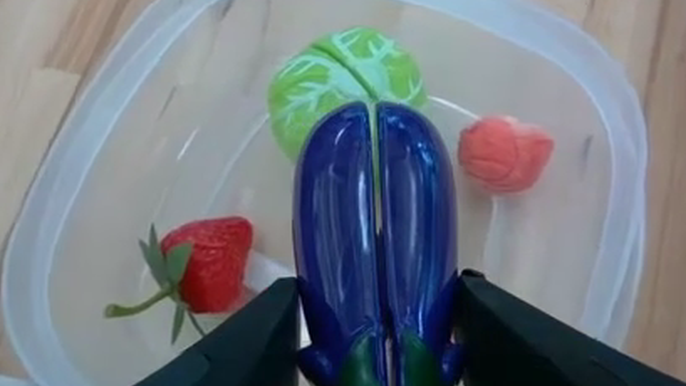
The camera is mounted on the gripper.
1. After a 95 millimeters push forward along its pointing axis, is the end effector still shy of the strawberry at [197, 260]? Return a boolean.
false
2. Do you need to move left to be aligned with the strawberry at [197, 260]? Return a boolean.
true
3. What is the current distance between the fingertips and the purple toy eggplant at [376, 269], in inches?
0.7 inches
